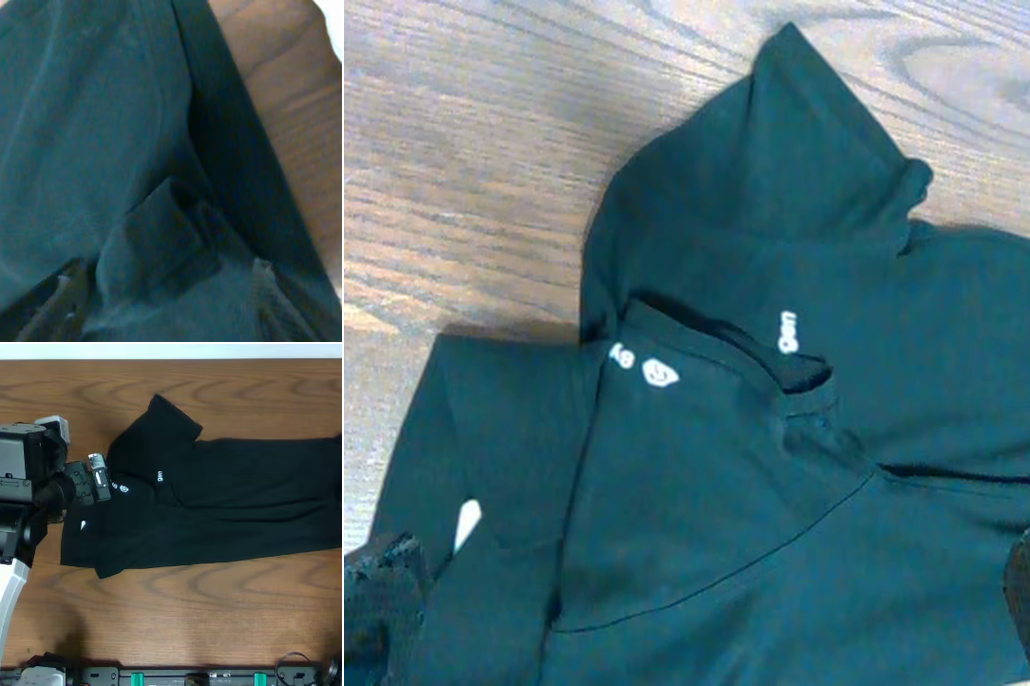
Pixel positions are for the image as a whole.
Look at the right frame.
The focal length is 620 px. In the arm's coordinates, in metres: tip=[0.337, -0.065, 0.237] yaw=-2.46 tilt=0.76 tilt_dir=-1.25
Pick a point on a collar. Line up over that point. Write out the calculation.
Collar: pixel (720, 355)
Spot straight below the gripper: (569, 517)
Gap right in the image: about 0.076 m
Gap up in the image: about 0.088 m
Image right, in the arm's axes = (cos(yaw), sin(yaw)) = (cos(-2.46), sin(-2.46)) = (-0.777, -0.630)
Image up, in the arm's axes = (-sin(yaw), cos(yaw)) = (0.630, -0.777)
Move = gap right * image right + gap up * image up = 0.076 * (-0.777, -0.630) + 0.088 * (0.630, -0.777) = (-0.004, -0.116) m
Goal = tip + move = (0.337, -0.065) + (-0.004, -0.116) = (0.333, -0.181) m
Length of the move = sqrt((-0.004)^2 + (-0.116)^2) = 0.116 m
Lined up already (within 0.02 m)? 0.116 >= 0.02, so no
